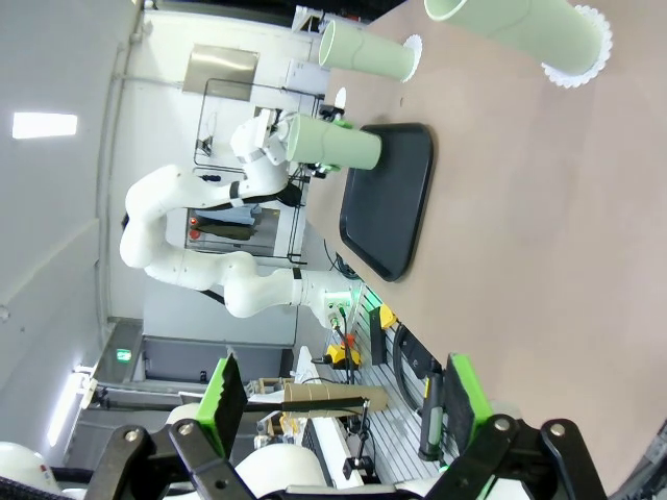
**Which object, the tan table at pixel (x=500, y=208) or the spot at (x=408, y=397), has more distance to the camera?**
the spot at (x=408, y=397)

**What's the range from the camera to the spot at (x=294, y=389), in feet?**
approx. 2.8 ft

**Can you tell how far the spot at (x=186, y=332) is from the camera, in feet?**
approx. 15.1 ft

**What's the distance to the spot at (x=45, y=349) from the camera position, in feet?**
approx. 7.9 ft

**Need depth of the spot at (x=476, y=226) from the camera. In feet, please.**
approx. 1.4 ft

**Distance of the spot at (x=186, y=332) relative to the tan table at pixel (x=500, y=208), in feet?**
approx. 15.8 ft

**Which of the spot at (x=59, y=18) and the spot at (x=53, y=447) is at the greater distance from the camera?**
the spot at (x=53, y=447)

